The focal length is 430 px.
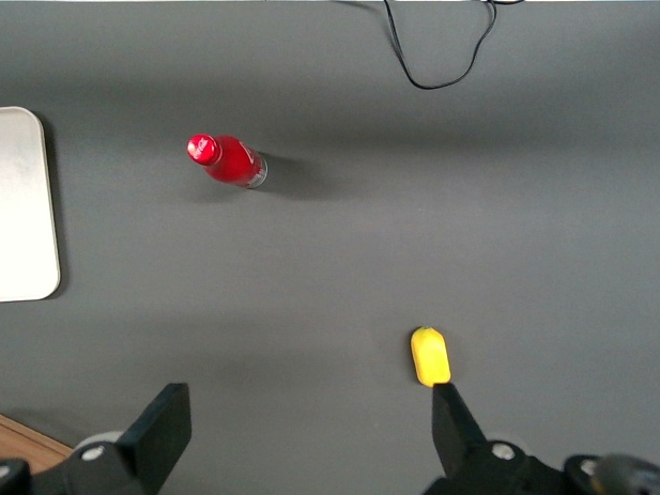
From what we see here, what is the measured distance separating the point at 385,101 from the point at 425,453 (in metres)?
0.52

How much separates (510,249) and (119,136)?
576mm

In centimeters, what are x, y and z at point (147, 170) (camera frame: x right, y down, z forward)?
(-25.9, -10.9, 60.5)

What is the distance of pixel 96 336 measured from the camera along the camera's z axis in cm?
63.1

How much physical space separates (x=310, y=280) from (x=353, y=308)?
0.243ft

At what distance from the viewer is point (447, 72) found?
582mm

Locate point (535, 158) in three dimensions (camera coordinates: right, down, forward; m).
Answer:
(0.286, -0.124, 0.592)

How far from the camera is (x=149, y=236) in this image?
2.009ft

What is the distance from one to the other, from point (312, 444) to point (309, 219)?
339 mm

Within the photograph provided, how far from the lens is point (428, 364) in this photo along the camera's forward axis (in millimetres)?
583

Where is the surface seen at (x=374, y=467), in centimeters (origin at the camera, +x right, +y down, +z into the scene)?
(6.8, 33.3, 64.4)

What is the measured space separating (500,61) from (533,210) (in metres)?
0.21

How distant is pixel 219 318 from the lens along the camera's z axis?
0.62 metres

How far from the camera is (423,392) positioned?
0.63m

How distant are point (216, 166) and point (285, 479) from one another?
1.611 ft

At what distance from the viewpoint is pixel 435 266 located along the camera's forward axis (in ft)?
2.00

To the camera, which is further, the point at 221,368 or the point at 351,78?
the point at 221,368

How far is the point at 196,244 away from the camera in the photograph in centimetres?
61.2

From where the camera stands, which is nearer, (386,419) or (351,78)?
(351,78)

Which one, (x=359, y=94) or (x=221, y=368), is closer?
(x=359, y=94)

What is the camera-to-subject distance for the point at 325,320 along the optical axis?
62.0cm
